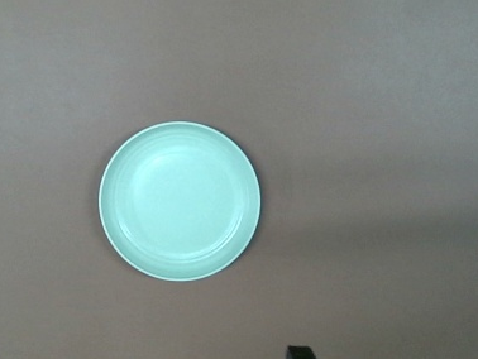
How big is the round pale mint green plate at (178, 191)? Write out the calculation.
True span ≈ 19.9 cm
Opposite edges: (99, 200), (259, 200)
Span in pixels = 259 − 99 = 160 px
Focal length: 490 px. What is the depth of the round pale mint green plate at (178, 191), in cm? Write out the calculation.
Depth = focal length × true span ÷ span in pixels = 490 × 19.9 ÷ 160 = 60.9 cm
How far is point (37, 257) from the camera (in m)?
0.646
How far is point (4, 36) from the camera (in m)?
0.610
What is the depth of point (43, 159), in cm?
62.9
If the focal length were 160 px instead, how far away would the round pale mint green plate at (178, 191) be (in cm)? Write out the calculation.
Depth = focal length × true span ÷ span in pixels = 160 × 19.9 ÷ 160 = 19.9 cm
